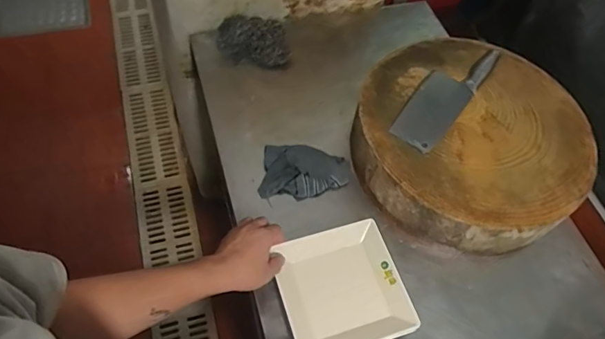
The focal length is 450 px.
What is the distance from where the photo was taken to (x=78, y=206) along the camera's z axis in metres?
1.79

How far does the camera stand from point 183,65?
1122 mm

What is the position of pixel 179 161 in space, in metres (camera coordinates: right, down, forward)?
(-0.511, -0.033, 1.866)

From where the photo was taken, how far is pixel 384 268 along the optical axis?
2.374 ft

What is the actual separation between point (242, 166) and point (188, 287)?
0.33 metres

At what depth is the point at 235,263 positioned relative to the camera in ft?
1.97

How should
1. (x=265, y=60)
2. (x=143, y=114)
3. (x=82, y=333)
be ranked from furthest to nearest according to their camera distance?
(x=143, y=114) > (x=265, y=60) > (x=82, y=333)

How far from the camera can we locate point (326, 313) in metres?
0.69

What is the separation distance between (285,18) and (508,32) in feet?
4.72

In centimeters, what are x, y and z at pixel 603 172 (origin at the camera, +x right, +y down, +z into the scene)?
(122.6, 1.3, 183.3)

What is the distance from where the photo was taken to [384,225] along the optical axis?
0.80 meters

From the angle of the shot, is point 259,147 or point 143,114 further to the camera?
point 143,114

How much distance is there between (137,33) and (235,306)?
1.48 m

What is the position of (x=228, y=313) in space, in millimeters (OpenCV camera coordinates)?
(-339, 660, 2044)

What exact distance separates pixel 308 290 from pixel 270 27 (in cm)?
61.3

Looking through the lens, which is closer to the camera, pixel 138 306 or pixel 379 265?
pixel 138 306

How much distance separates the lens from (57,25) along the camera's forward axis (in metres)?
2.44

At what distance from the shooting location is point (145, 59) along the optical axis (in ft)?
7.61

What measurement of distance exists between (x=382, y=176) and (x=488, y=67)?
12.84 inches

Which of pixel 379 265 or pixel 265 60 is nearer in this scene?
pixel 379 265

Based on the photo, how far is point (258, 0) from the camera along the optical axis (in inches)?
40.38

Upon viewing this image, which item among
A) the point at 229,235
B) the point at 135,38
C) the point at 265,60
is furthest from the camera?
the point at 135,38

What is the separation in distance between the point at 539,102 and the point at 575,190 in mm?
194
